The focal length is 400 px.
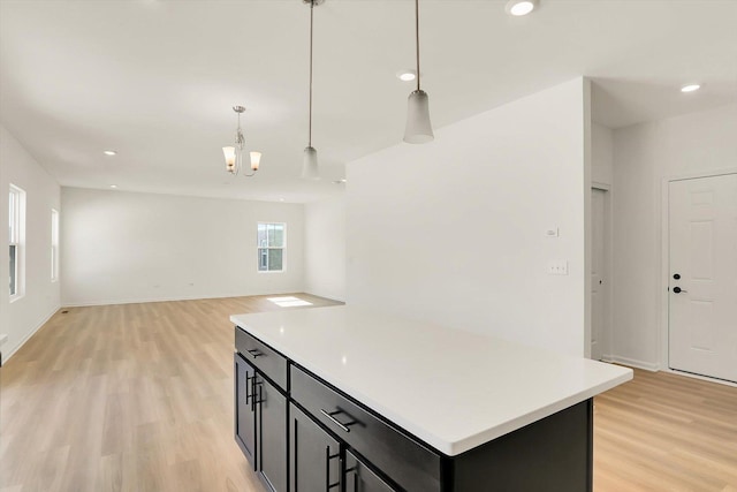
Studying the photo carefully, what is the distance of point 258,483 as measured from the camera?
2156 mm

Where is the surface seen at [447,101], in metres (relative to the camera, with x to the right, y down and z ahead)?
(0.72, -1.31, 3.61)

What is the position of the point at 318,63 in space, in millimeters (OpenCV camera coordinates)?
(-368, -1337, 2904)

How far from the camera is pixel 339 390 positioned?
4.18ft

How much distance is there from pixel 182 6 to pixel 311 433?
90.3 inches

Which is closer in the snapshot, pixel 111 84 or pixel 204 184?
pixel 111 84

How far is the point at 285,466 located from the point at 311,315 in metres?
0.83

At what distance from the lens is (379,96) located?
11.5ft

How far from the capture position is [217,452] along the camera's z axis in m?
2.47

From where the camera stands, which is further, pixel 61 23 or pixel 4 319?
pixel 4 319

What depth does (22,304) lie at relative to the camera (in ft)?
16.8

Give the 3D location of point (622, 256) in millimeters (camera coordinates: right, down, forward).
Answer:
(2790, 114, 4344)

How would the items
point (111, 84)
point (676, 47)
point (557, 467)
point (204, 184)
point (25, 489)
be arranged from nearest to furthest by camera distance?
point (557, 467) < point (25, 489) < point (676, 47) < point (111, 84) < point (204, 184)

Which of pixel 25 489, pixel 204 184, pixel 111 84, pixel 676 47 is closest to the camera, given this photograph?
pixel 25 489

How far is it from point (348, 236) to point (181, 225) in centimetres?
544

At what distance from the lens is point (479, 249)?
3.92 meters

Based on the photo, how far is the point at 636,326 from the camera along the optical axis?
4.23m

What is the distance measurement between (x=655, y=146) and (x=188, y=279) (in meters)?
9.44

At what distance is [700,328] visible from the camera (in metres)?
3.86

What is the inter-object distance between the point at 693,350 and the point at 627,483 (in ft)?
8.34

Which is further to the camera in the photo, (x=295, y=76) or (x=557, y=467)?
(x=295, y=76)

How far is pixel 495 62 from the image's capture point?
288 centimetres

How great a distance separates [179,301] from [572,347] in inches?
345
